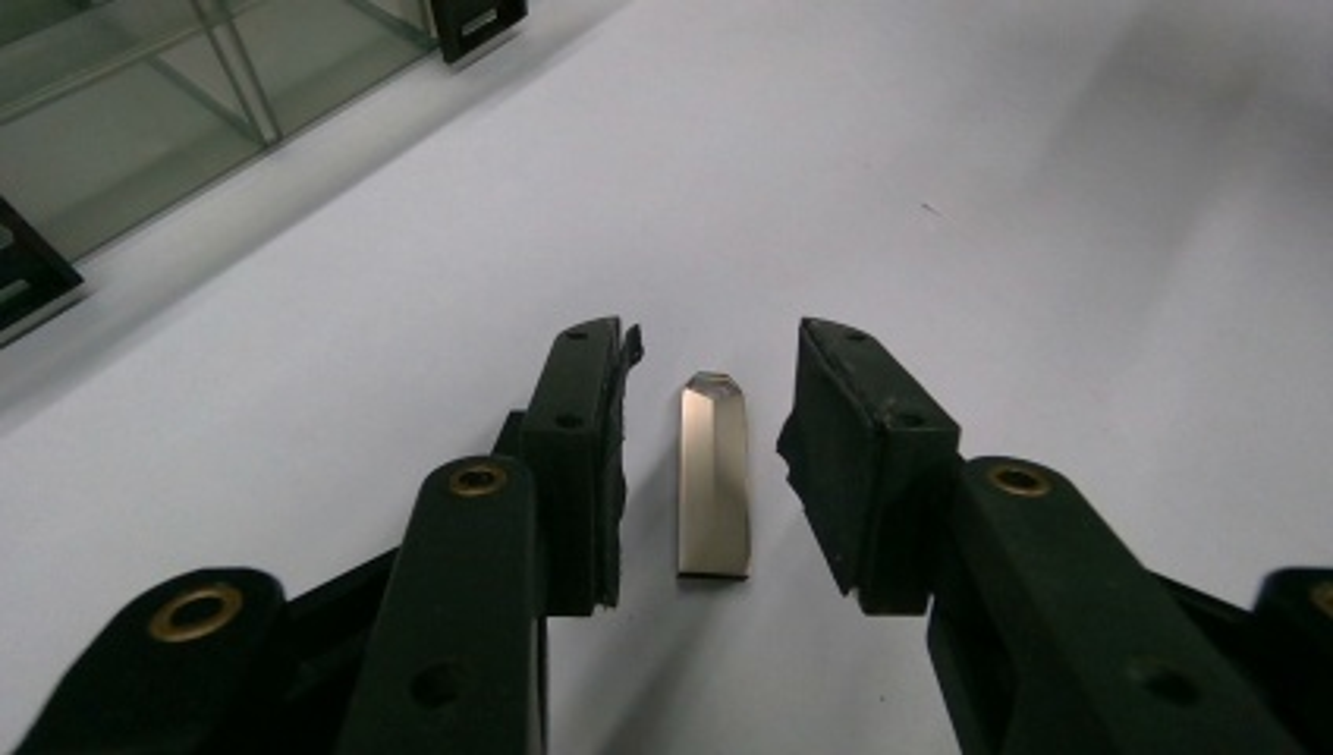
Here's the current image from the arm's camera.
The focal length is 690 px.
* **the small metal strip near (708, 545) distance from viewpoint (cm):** 11.6
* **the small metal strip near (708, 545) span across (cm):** 1.2
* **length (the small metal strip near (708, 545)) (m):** 0.037
